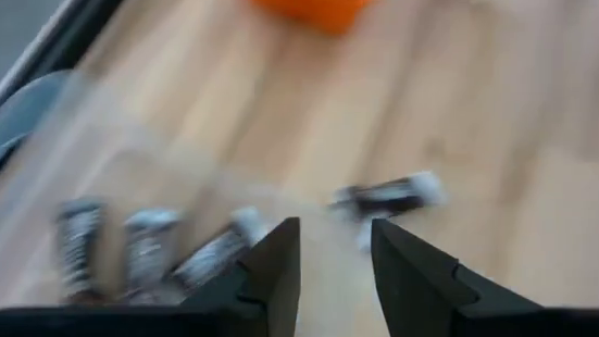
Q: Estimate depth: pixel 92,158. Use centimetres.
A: 25.7 centimetres
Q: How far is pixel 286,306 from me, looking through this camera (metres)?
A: 0.074 metres
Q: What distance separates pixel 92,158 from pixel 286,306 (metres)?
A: 0.238 metres
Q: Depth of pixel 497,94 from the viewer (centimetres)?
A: 29.0 centimetres
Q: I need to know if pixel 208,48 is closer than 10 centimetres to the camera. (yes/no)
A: No
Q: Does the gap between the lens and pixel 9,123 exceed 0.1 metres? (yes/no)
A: Yes
